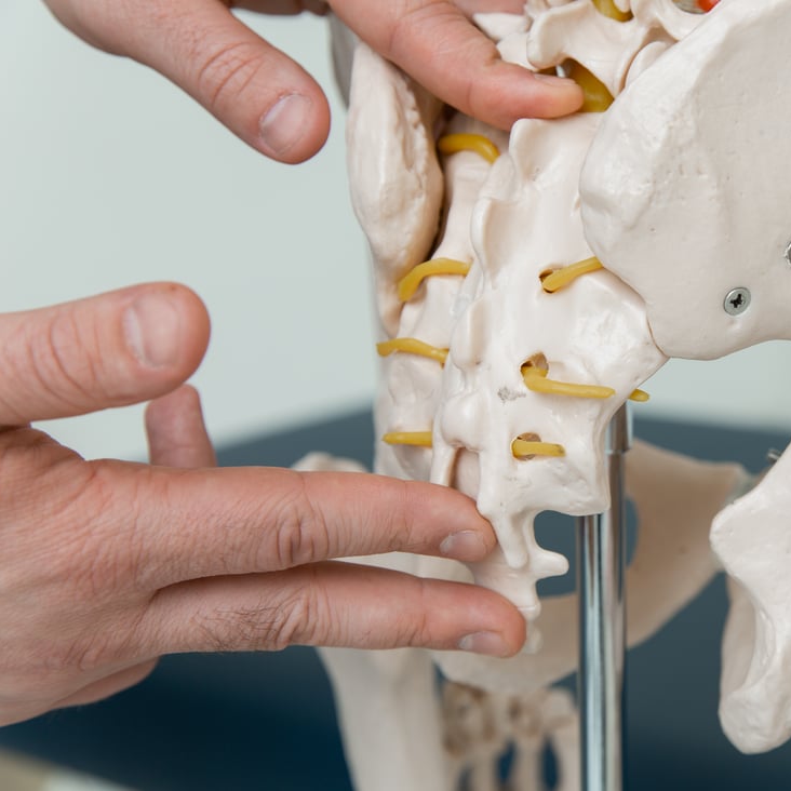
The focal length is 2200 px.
The yellow spinal nerve root at column 559, row 388, length end to end? Use a full sentence.
Lengthwise, the yellow spinal nerve root at column 559, row 388 comes in at around 2.2cm.

At what distance from the camera does the yellow spinal nerve root at column 559, row 388 appear? Use a full sentence.
The z-distance from the camera to the yellow spinal nerve root at column 559, row 388 is 51.9cm.

